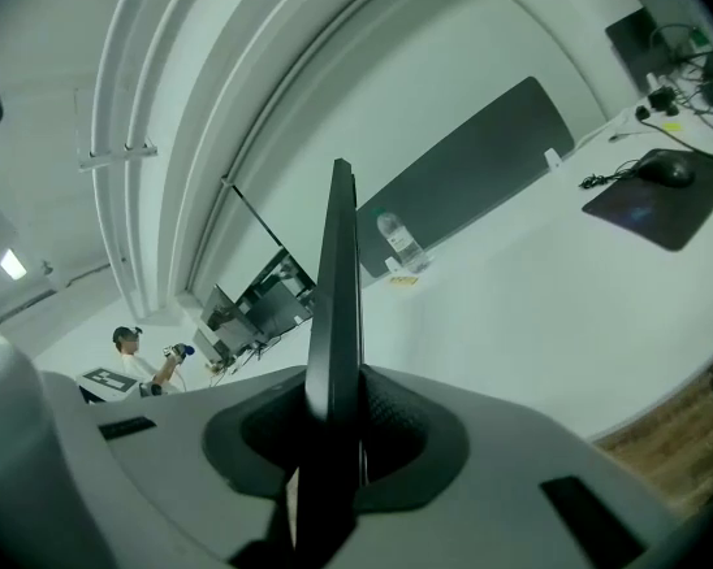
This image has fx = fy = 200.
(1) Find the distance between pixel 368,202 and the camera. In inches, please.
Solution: 23.3 in
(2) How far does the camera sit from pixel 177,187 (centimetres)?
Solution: 93.7 cm
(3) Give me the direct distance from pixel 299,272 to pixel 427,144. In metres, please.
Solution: 0.992 m
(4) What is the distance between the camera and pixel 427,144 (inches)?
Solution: 25.9 in
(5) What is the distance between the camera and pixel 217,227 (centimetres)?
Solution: 130.4 cm
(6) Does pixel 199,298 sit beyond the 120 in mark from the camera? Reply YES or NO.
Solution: NO
